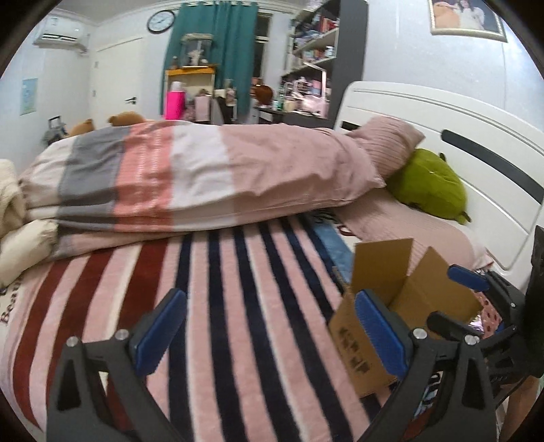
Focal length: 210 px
point 389,91 → point 344,316 length (cm): 118.7
point 389,91 distance from lens (cm): 82.9
point 161,292 depth estimate (cm): 35.3
nearest pick (point 335,210, point 344,316): point 344,316
straight-line distance point 381,133 to point 347,125 (cm): 81.6
lens-to-point 381,133 distance (cm): 54.1
